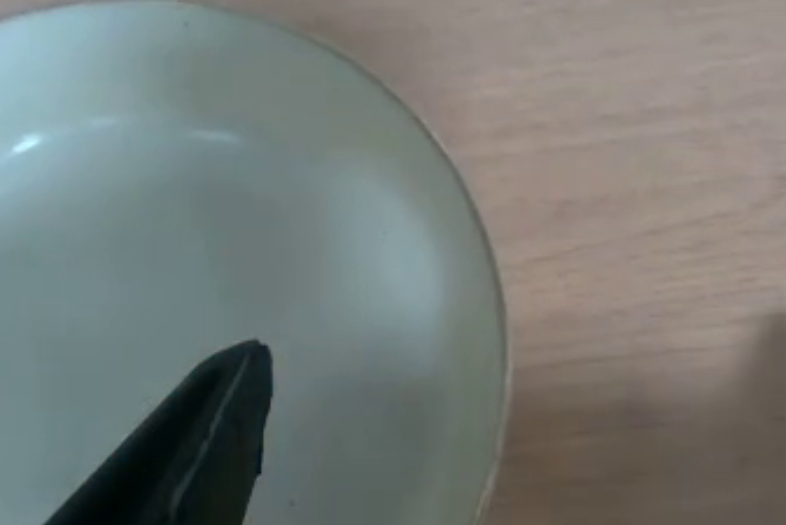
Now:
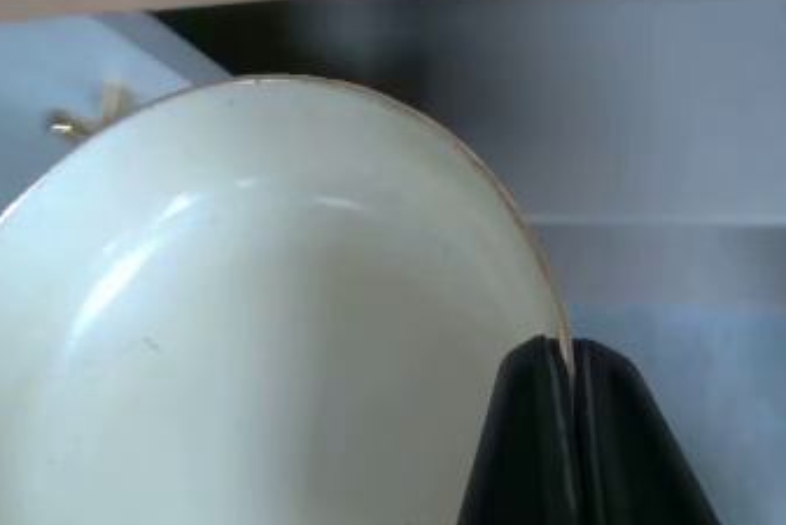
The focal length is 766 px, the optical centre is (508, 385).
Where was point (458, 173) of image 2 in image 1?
moved
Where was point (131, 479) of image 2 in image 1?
out of view
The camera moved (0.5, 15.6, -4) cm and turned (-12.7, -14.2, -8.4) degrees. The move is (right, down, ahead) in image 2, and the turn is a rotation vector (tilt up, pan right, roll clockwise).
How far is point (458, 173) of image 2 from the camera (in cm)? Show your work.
Match in image 1: it moved, so can't triangulate
Depth by eye ≈ 15.5 cm
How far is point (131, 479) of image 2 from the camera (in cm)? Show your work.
Match in image 1: out of view, so can't triangulate
Depth by eye ≈ 18.3 cm
